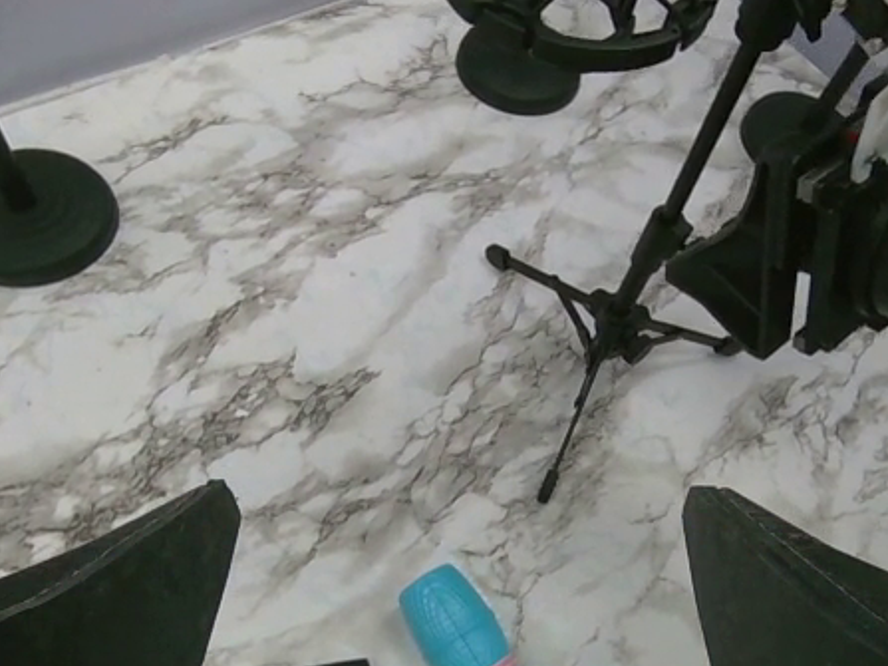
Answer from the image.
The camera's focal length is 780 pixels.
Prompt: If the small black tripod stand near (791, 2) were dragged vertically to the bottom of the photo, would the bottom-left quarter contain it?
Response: no

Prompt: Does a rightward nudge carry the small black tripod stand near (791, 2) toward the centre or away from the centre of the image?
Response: away from the centre

